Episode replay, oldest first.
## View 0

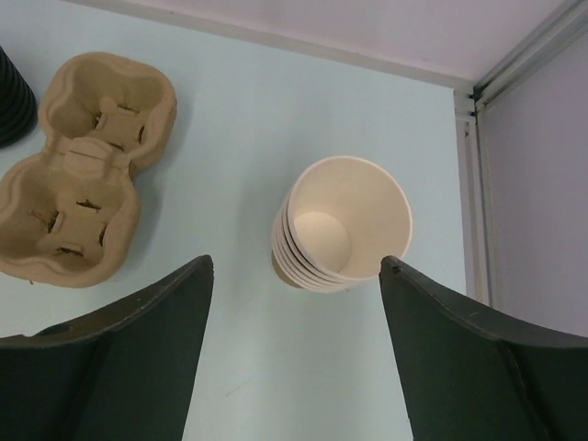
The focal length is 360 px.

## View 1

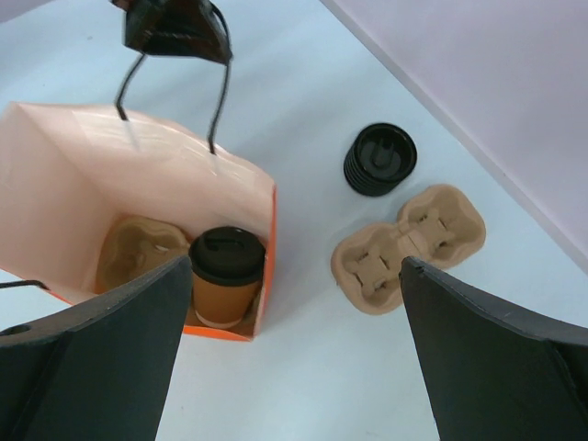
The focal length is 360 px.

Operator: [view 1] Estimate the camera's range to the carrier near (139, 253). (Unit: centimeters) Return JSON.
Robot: {"result_cm": 47.7}
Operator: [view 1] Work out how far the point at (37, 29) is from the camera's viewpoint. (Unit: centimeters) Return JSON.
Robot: {"result_cm": 58.8}
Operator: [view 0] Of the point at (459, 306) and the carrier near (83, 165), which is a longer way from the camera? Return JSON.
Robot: {"result": "carrier near (83, 165)"}
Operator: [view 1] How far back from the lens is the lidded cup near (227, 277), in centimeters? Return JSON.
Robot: {"result_cm": 40.6}
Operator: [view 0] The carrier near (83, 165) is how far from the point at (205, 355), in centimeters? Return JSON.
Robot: {"result_cm": 20.0}
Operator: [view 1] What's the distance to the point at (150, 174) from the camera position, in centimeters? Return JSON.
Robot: {"result_cm": 35.0}
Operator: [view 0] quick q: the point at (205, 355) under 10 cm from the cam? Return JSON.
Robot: {"result": false}
